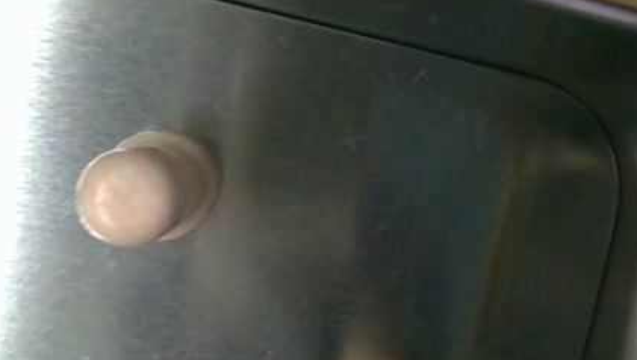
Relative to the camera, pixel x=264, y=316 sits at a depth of 106 millimetres.
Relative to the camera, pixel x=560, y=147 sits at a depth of 104 millimetres.
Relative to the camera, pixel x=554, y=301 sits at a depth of 106 millimetres.
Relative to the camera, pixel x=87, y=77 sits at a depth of 103 millimetres.
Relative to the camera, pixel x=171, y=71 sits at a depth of 102 millimetres.
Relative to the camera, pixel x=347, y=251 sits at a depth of 105 millimetres.
